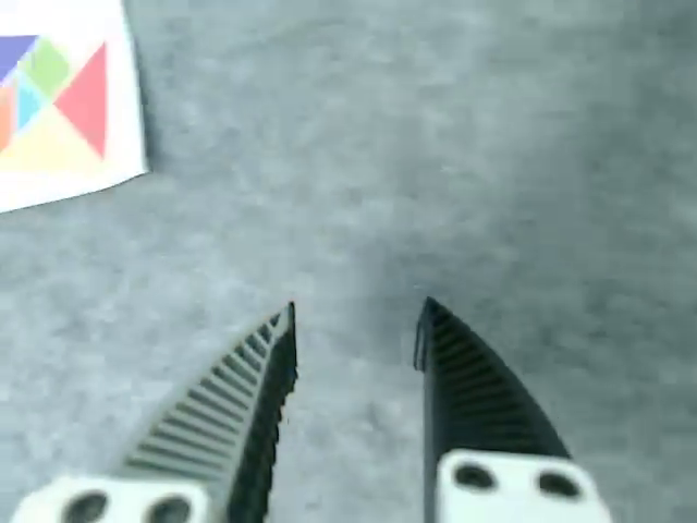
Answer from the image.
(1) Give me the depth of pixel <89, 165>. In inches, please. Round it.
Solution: 6in.
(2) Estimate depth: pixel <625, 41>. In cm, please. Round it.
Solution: 14cm.
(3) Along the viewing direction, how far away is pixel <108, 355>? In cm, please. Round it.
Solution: 17cm.
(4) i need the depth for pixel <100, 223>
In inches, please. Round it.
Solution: 6in.
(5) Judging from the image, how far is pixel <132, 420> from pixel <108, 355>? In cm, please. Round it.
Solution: 2cm.
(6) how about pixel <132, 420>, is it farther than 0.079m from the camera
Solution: Yes.
